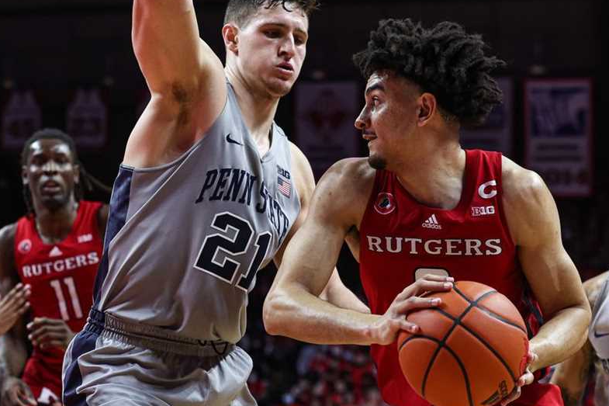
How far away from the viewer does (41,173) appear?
20.3ft

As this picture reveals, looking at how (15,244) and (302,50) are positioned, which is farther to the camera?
(15,244)

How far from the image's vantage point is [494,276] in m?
3.84

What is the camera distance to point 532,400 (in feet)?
12.8

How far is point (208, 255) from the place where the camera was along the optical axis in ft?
12.5

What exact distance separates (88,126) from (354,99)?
195 inches

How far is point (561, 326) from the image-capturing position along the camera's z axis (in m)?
3.72

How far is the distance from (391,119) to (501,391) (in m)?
1.07

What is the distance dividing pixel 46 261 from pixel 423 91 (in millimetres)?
2926

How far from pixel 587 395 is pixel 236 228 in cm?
1409

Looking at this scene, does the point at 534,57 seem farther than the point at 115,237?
Yes

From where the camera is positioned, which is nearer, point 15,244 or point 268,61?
point 268,61

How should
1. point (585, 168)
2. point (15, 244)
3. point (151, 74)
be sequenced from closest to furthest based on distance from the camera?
point (151, 74) → point (15, 244) → point (585, 168)

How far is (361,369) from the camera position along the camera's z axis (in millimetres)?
18006

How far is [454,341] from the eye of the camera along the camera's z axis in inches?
128

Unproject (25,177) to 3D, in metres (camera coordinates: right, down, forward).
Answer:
(-1.53, -0.14, 6.30)

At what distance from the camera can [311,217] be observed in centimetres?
395

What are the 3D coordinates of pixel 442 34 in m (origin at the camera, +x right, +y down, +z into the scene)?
(0.48, -0.59, 3.94)

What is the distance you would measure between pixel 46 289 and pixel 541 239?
320 cm

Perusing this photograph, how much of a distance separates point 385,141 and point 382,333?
807mm

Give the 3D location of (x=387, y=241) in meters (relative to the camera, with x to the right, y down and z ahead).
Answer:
(0.29, 0.13, 3.89)

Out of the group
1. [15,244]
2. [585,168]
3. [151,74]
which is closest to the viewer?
[151,74]

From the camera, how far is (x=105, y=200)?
70.1 feet
